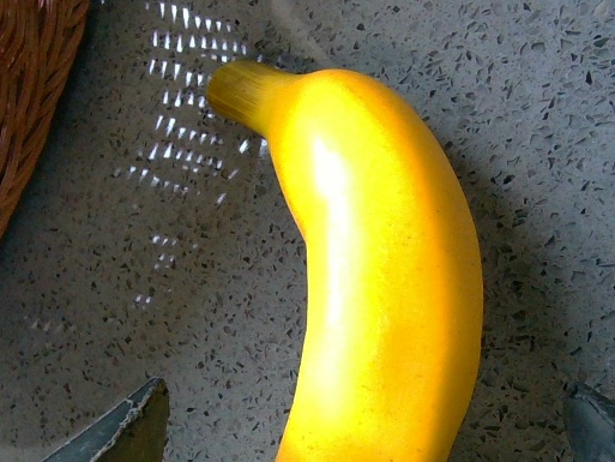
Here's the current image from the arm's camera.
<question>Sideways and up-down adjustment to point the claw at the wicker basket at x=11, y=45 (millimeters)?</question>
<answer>99 mm left, then 62 mm up</answer>
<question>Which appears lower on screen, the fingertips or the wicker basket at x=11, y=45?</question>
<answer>the fingertips</answer>
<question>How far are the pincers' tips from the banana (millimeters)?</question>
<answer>42 mm</answer>
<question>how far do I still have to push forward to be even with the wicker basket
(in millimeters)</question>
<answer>77 mm</answer>
